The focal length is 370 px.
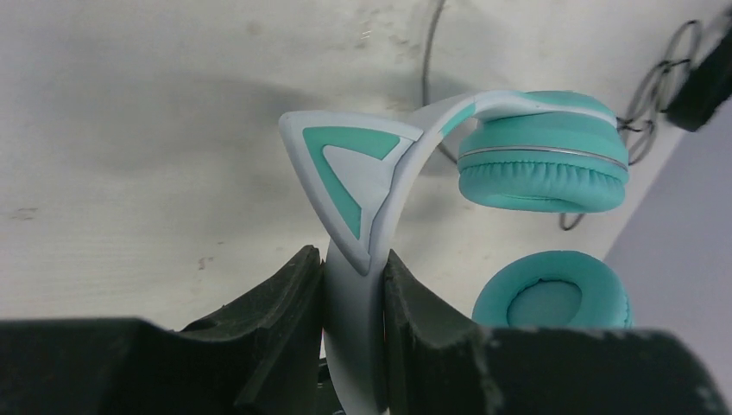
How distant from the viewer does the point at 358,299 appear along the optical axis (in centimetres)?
11.3

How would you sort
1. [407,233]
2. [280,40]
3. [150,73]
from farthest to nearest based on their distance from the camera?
[407,233] > [280,40] > [150,73]

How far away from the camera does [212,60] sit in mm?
168

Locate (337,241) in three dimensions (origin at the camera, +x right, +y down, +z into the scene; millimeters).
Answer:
(-8, 9, 109)

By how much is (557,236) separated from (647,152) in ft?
0.70

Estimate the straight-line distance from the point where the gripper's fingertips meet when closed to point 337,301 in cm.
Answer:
3.4

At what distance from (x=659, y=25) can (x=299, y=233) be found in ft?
1.43

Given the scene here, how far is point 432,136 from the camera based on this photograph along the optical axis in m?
0.12

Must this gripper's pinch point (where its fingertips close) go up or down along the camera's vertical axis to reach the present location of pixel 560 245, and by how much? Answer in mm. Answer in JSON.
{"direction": "down", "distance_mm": 32}

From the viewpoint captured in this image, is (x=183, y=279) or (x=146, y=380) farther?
(x=183, y=279)

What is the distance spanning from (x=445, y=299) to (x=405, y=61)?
269 millimetres

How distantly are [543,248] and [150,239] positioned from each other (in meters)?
0.47

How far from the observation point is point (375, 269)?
0.363 ft

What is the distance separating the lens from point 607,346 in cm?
3.3

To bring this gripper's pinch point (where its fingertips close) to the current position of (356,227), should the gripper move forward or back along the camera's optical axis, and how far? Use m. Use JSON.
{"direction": "back", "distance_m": 0.041}

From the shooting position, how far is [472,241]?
38.3cm

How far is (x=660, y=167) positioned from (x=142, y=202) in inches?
30.32

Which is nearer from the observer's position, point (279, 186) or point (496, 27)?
point (279, 186)

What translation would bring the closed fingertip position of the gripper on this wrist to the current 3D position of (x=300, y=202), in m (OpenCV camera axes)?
(-0.035, -0.023, 0.085)

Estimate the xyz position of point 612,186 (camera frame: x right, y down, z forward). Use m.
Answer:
(0.110, -0.011, 0.164)

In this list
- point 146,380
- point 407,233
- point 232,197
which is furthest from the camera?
point 407,233

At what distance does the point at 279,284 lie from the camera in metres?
0.10

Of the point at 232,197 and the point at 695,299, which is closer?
the point at 232,197

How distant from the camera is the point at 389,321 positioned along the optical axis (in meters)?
0.10

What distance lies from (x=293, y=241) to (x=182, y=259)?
0.225 feet

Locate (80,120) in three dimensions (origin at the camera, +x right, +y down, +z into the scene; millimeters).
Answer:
(-116, -37, 151)

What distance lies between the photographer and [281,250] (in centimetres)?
24.5
